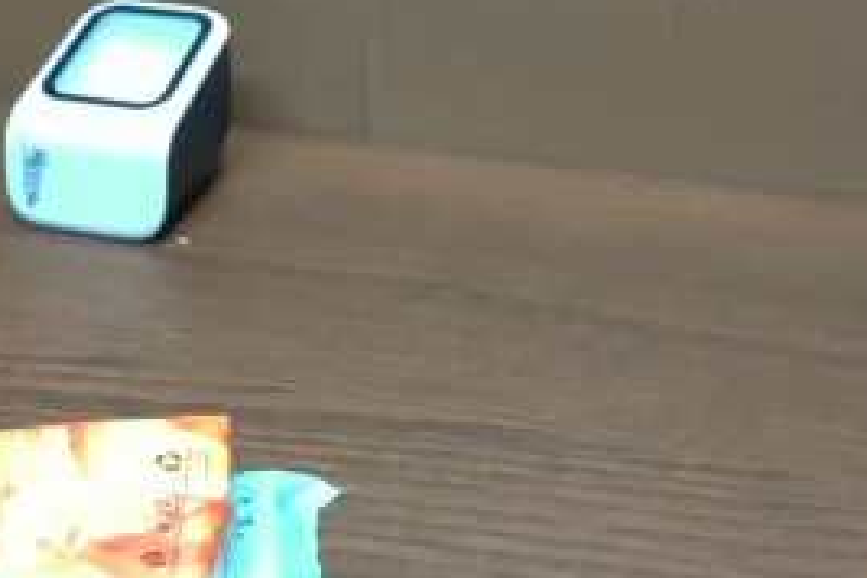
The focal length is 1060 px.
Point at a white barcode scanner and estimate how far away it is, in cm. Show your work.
Position in the image: (121, 115)
Edges: (11, 120), (228, 120)
Size in the image = 228 - 11 = 217 px
Physical size ~ 11.4 cm
Distance = focal length * physical size / size in the image = 1060 * 11.4 / 217 = 55.7 cm
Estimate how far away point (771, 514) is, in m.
0.368
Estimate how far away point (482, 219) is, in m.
0.569
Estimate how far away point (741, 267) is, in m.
0.528
